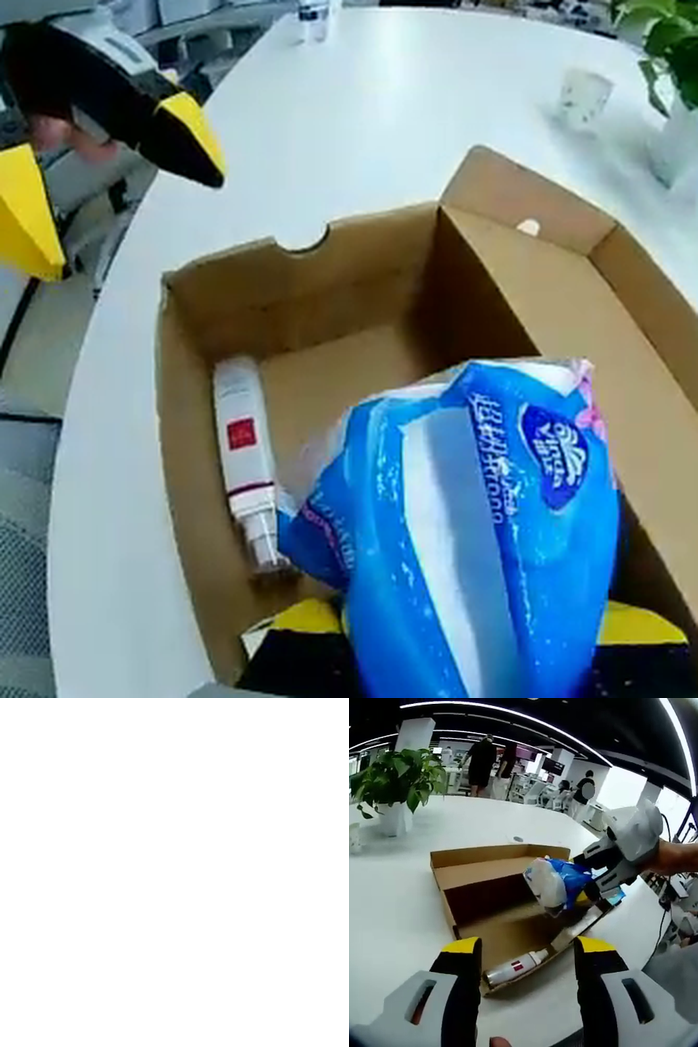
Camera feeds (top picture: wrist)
1. The blue-and-white soft plastic pack at pixel (465, 586) — depth? Use a full sentence.
The distance between the lens and the blue-and-white soft plastic pack at pixel (465, 586) is 66 mm.
2. Can you tell how far the point at (602, 690) is from the camera? Use a full sentence.
The distance between the camera and the point at (602, 690) comes out to 47 mm.
3. The point at (372, 304) or the point at (284, 473), farther from camera? Use a full sentence.
Between the point at (372, 304) and the point at (284, 473), the one lying at greater depth is the point at (372, 304).
4. In three-dimensional space, how far apart are the blue-and-white soft plastic pack at pixel (465, 586) and the point at (284, 473)? Use a full sentence.
The direct distance between the blue-and-white soft plastic pack at pixel (465, 586) and the point at (284, 473) works out to 179 mm.
5. For this image, determine the depth of the point at (547, 404). Use a full sentence.
The camera sees the point at (547, 404) at a depth of 82 mm.
6. How far back from the lens is the point at (415, 179)? Use a full sentence.
The camera is separated from the point at (415, 179) by 407 mm.
